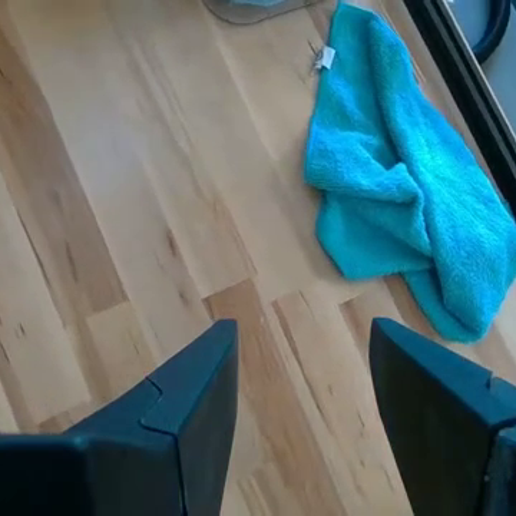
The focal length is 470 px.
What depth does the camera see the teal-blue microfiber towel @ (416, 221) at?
roughly 333 millimetres
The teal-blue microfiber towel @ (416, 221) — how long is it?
roughly 238 millimetres
